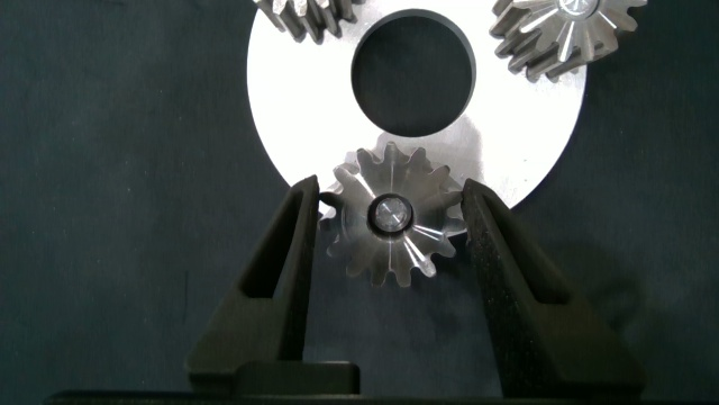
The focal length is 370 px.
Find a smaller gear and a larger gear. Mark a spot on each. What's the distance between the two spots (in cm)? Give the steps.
Smaller gear: at (390, 198), depth ≈ 11.8 cm
Larger gear: at (557, 33), depth ≈ 11.6 cm
Gap across the image ≈ 7.5 cm
Depth gap = 11.8 - 11.6 = 0.2 cm
Straight-line distance = √(gap across the image² + depth gap²) = √(7.5² + 0.2²) = 7.5 cm
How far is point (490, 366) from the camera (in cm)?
16.8
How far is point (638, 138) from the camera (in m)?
0.154
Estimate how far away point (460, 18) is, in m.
0.142
